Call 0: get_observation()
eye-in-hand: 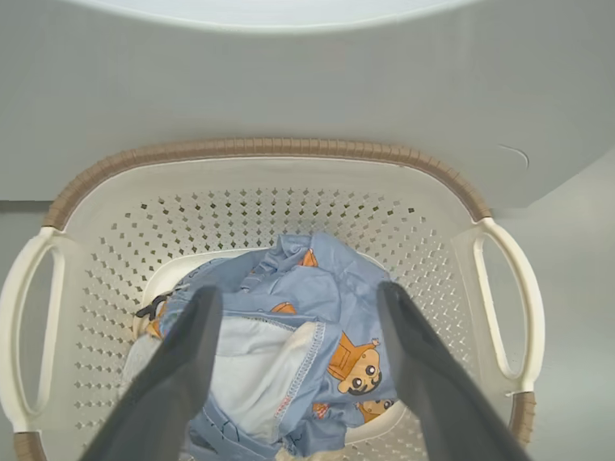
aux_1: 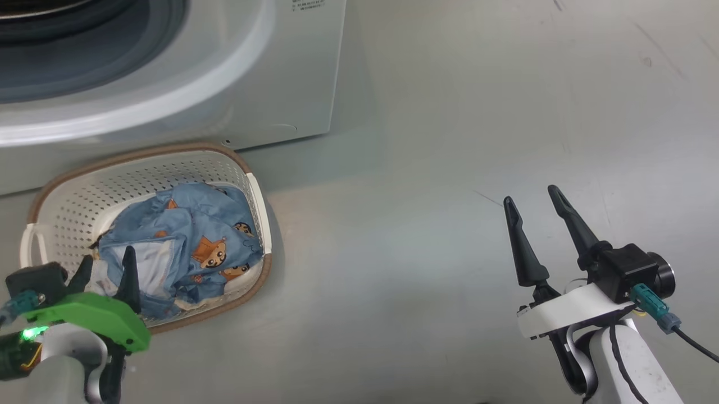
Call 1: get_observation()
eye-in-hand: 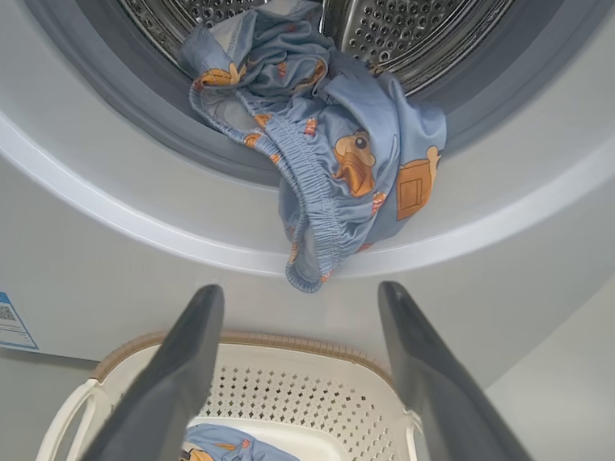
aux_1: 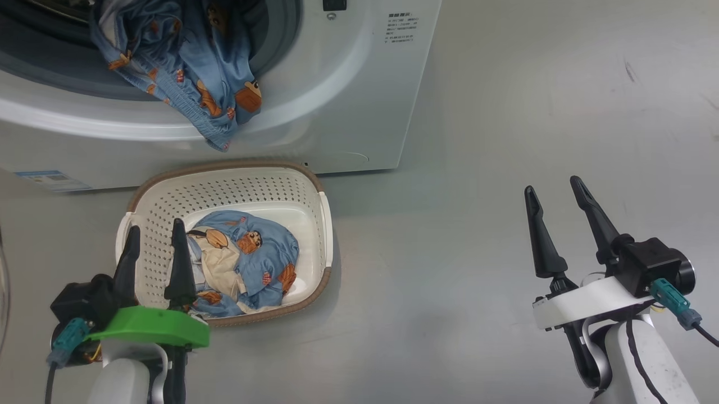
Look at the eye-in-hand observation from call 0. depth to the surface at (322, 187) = 28 centimetres
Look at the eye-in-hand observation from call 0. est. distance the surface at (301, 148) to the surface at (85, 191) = 13 centimetres
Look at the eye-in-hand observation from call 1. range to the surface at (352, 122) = 25 centimetres
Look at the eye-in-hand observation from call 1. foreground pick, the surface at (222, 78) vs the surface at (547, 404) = the surface at (222, 78)
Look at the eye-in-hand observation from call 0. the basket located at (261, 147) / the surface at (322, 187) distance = 6 centimetres
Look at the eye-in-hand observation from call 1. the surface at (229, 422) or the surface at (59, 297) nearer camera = the surface at (59, 297)
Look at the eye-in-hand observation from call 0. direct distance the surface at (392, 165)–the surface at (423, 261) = 9 centimetres
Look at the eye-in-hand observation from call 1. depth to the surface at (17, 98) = 24 centimetres
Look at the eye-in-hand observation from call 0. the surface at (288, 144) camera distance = 25 centimetres
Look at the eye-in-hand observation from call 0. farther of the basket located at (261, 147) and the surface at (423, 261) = the surface at (423, 261)
